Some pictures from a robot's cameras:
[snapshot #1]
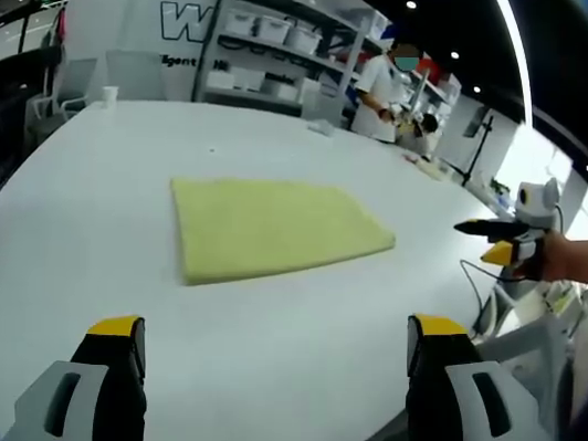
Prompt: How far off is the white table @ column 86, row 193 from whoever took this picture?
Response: 10.4 inches

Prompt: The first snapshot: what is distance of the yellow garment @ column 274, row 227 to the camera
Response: 13.7 inches

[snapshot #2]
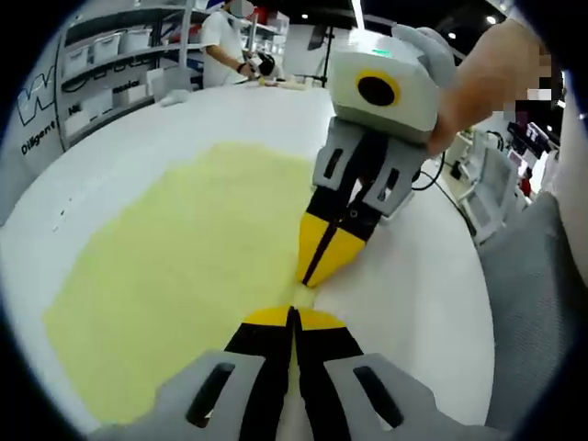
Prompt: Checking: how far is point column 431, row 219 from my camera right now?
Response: 8.9 inches

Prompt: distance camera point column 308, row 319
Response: 3.5 inches

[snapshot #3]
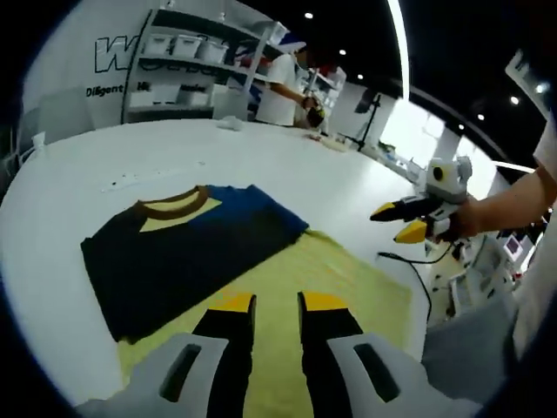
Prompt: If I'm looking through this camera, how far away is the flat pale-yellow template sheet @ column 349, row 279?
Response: 10.1 inches

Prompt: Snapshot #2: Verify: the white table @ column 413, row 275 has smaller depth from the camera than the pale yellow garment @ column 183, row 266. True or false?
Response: False

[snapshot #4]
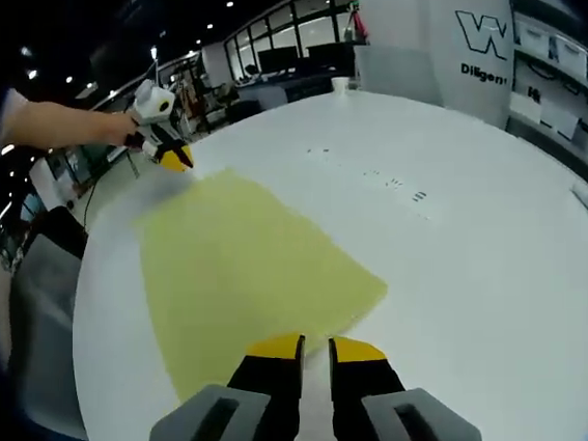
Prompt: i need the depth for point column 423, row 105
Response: 24.3 inches

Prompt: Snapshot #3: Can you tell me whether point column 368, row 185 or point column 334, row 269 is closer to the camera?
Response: Point column 334, row 269

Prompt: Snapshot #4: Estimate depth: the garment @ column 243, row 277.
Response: 8.4 inches

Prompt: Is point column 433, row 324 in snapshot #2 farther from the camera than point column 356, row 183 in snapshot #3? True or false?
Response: False

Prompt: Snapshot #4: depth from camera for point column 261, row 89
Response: 85.7 inches

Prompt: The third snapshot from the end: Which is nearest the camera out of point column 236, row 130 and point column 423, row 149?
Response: Point column 423, row 149

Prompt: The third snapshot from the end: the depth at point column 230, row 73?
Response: 42.7 inches

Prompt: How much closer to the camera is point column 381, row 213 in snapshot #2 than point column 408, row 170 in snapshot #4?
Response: 7.3 inches

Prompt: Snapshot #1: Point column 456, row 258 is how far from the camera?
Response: 18.9 inches

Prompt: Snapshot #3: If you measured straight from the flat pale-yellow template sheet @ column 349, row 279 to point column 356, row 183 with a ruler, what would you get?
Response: 20.6 inches

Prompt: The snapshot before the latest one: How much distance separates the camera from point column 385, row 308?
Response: 8.6 inches

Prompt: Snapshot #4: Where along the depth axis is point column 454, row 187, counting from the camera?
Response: 10.3 inches

